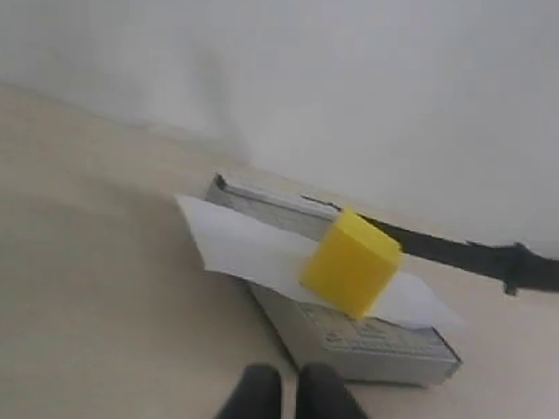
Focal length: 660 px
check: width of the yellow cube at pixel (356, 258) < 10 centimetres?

Yes

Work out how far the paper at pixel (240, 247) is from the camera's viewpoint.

I'd estimate 55.3 centimetres.

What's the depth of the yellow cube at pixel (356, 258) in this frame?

About 54.3 centimetres.

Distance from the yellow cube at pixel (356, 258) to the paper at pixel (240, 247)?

Just about 9.8 centimetres.

